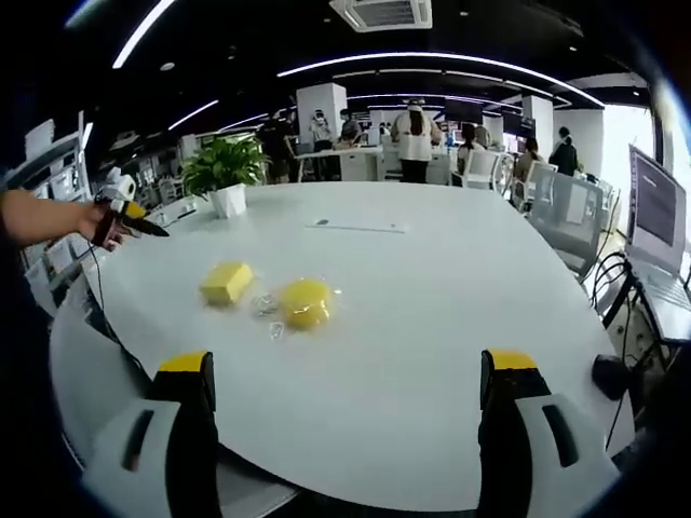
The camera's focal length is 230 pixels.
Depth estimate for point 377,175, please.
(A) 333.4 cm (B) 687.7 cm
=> A
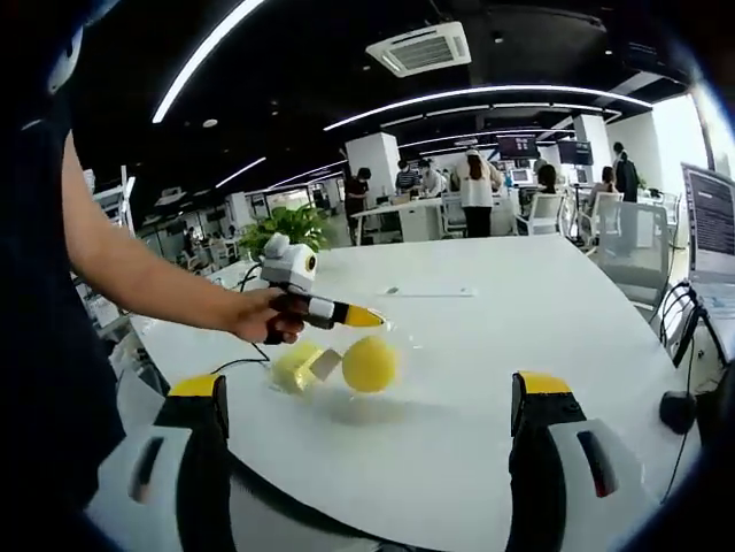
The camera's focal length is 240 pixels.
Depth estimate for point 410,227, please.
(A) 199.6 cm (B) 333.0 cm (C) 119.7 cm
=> B
